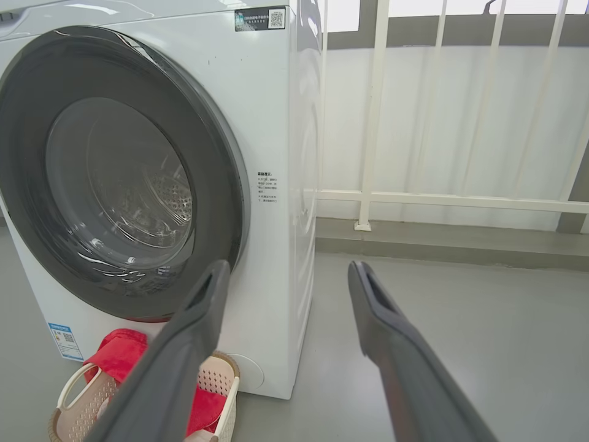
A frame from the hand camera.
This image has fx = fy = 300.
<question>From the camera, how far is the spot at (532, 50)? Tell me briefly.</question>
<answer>Roughly 116.7 cm from the viewpoint.</answer>
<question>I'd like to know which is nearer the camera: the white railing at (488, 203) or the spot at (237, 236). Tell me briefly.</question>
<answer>Closer: the spot at (237, 236)</answer>
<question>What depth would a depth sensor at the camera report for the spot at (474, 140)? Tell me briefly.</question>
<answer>Roughly 129.3 cm.</answer>
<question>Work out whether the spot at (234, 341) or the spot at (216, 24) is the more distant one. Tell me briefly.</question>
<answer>The spot at (234, 341), it's more distant.</answer>
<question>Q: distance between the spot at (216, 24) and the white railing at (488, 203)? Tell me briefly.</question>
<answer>I'd say 132.0 cm.</answer>
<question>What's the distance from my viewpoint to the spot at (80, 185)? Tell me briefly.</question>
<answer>The camera is 58.3 cm from the spot at (80, 185).</answer>
